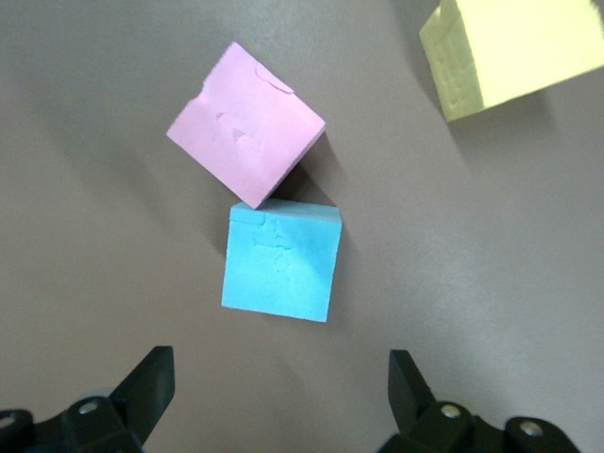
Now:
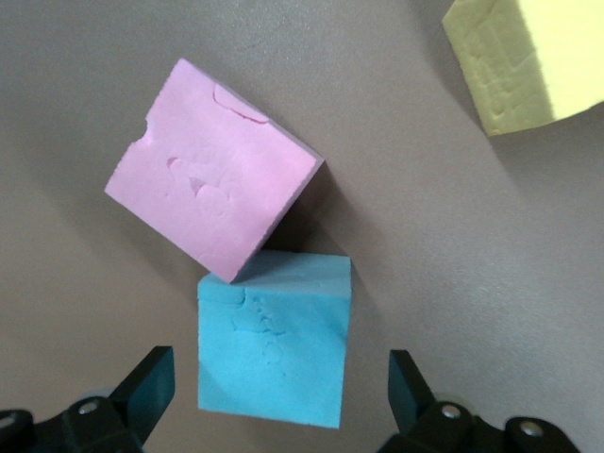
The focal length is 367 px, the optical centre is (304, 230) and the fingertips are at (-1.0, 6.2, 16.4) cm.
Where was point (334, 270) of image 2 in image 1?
[327, 212]
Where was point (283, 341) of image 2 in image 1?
[290, 254]
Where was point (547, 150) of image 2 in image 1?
[488, 135]
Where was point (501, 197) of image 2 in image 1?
[453, 169]
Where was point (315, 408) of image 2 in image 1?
[310, 306]
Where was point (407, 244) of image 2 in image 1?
[382, 200]
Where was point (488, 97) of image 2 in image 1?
[447, 91]
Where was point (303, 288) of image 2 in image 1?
[307, 217]
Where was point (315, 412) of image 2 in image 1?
[309, 310]
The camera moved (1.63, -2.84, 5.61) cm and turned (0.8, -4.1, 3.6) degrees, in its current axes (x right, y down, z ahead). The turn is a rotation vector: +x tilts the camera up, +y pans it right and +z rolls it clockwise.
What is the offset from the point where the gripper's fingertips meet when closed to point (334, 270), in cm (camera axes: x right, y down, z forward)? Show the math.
In image 1: (327, 212)
Lens distortion: small
Corrected for the turn = (327, 212) rotated by (-0.8, 4.1, -3.6) degrees = (352, 215)
Shift in y = 215 − 270 = -55 px
Pixels from centre = 215 − 230 = -15 px
Depth = (focal length × move down − pixels from centre × move ahead) / shift = (367 × (-2.84) − (-15) × 5.61) / (-55) = (-1042.28 − (-84.15)) / (-55) = -958.13 / (-55) = 17.4 cm
Right of the camera = (x − centre x) × depth / focal length = (334 − 304) × 17.4 / 367 = 1.4 cm
Down from the camera = (y − centre y) × depth / focal length = (270 − 230) × 17.4 / 367 = 1.9 cm
Offset = (right, down, depth) − fingertips = (1.4, 1.9, 17.4) − (-1.0, 6.2, 16.4) = (2.4, -4.3, 1.0) cm
Between the fingers? no
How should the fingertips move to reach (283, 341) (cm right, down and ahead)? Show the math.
In image 1: (290, 254)
Lens distortion: small
Corrected for the turn = (290, 254) rotated by (-0.8, 4.1, -3.6) degrees = (318, 259)
Shift in y = 259 − 341 = -82 px
Pixels from centre = 259 − 230 = 29 px
Depth = (focal length × move down − pixels from centre × move ahead) / shift = (367 × (-2.84) − 29 × 5.61) / (-82) = (-1042.28 − 162.69) / (-82) = -1204.97 / (-82) = 14.7 cm
Right of the camera = (x − centre x) × depth / focal length = (283 − 304) × 14.7 / 367 = -0.8 cm
Down from the camera = (y − centre y) × depth / focal length = (341 − 230) × 14.7 / 367 = 4.4 cm
Offset = (right, down, depth) − fingertips = (-0.8, 4.4, 14.7) − (-1.0, 6.2, 16.4) = (0.2, -1.8, -1.7) cm
Between the fingers? no
